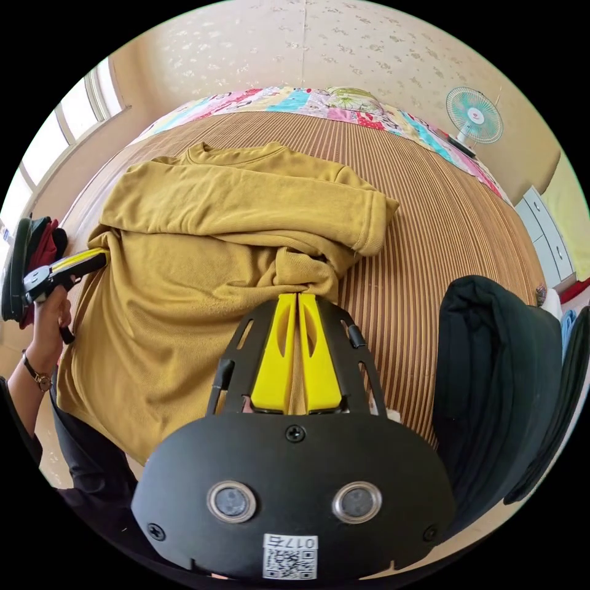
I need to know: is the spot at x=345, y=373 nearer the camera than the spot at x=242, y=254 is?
Yep
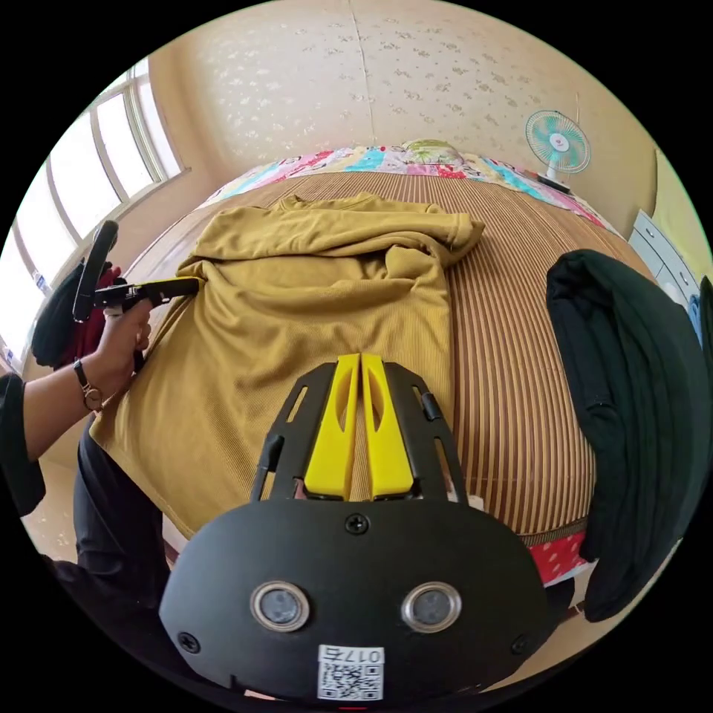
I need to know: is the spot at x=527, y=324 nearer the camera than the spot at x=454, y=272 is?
Yep
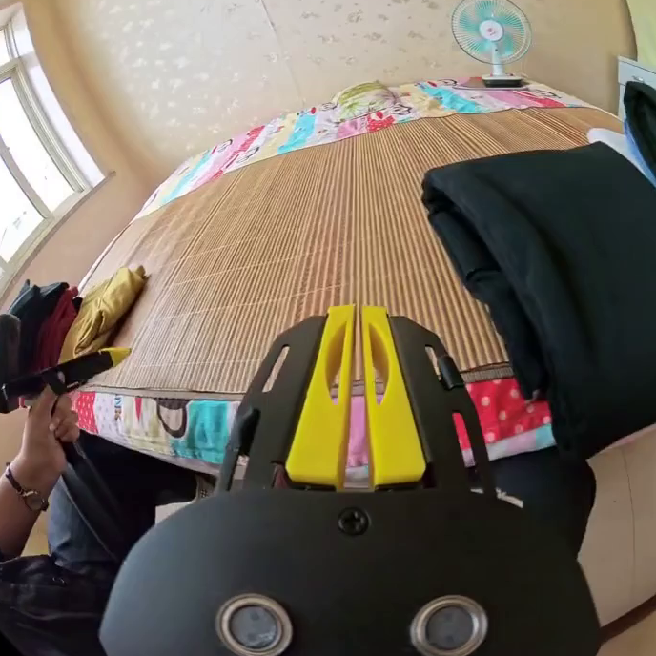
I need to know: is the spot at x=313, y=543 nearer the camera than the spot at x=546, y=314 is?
Yep
